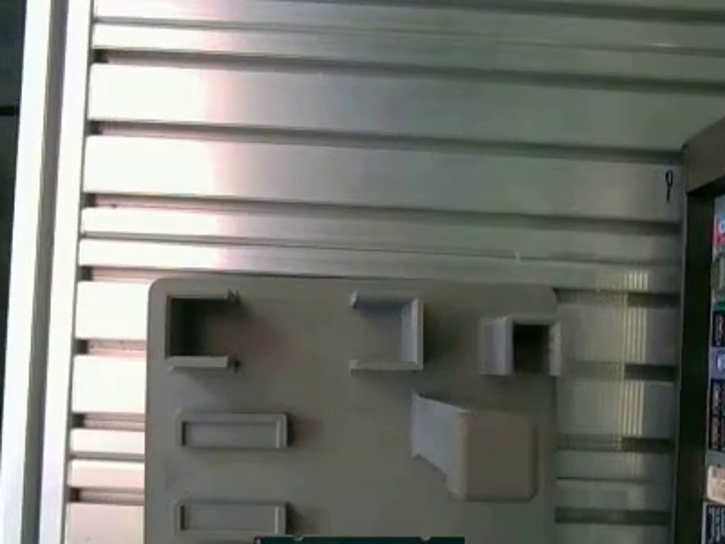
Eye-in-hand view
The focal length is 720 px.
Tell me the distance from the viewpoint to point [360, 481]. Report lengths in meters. 0.373 m
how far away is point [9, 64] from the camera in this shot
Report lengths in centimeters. 126.4 cm
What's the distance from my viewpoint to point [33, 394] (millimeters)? 372 mm
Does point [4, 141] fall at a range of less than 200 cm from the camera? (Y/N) Y
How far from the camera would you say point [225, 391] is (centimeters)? 37.3 cm
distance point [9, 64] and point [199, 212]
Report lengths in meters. 1.078 m
